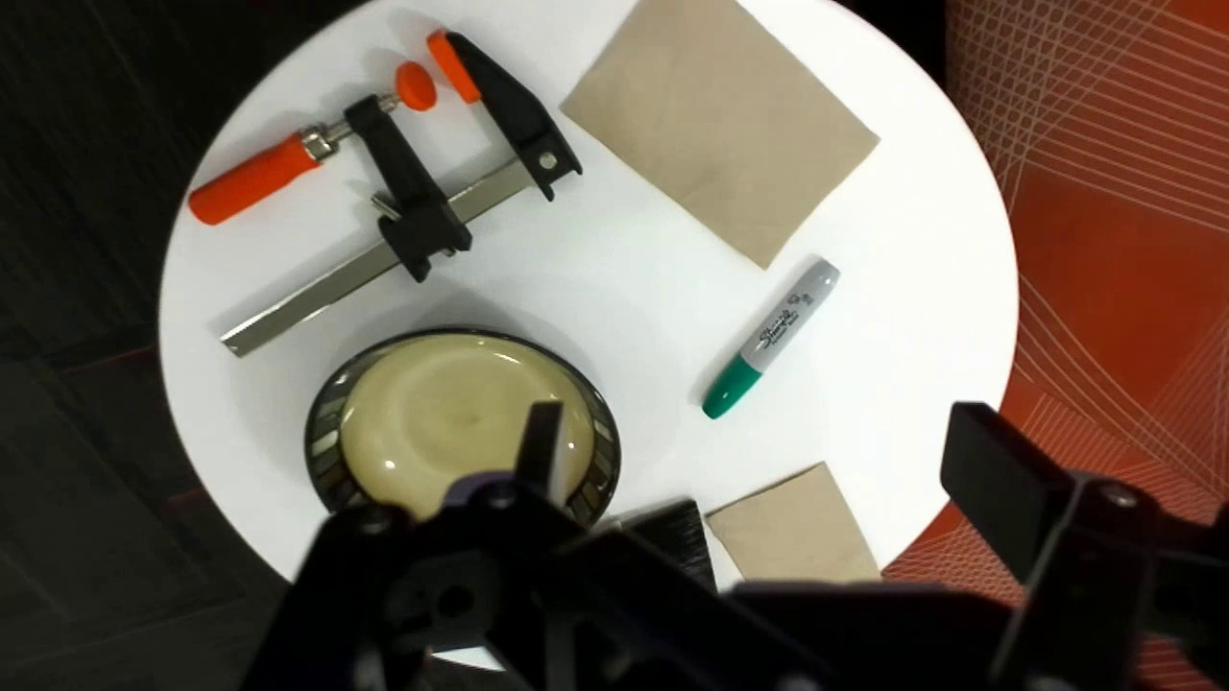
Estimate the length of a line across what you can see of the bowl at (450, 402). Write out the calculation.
Real span ≈ 19.0 cm
Opposite edges: (309, 418), (615, 429)
Apparent span = √((615 − 309)² + (429 − 418)²) = 306 px
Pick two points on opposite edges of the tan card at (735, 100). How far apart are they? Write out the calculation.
Real span ≈ 10.6 cm
Opposite edges: (662, 191), (781, 44)
Apparent span = √((781 − 662)² + (191 − 44)²) = 189 px
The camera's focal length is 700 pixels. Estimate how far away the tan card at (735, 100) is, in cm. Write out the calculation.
Distance from the camera = focal length × real span ÷ apparent span = 700 × 10.6 ÷ 189 = 39.3 cm
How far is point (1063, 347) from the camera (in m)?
0.826
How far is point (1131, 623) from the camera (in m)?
0.081
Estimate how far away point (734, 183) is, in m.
0.438
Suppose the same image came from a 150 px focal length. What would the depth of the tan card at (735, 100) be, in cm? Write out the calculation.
Distance from the camera = focal length × real span ÷ apparent span = 150 × 10.6 ÷ 189 = 8.4 cm
